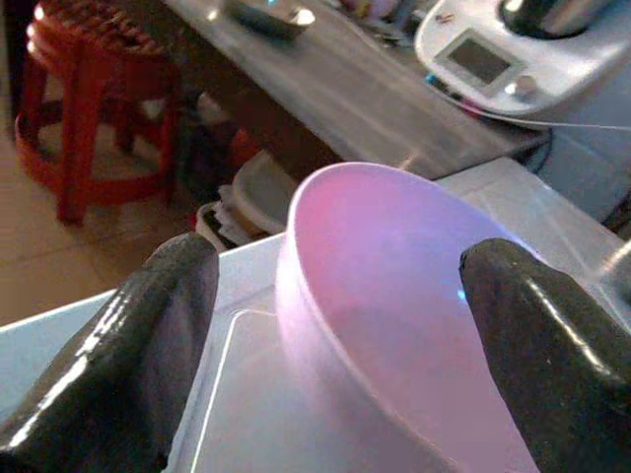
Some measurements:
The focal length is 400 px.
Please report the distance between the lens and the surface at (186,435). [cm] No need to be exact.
12 cm
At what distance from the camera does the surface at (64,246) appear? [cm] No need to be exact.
101 cm
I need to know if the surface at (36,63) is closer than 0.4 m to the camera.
no
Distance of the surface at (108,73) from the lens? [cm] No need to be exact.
84 cm
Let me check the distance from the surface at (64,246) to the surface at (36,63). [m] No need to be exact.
0.46 m
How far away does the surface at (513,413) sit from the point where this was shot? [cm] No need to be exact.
8 cm
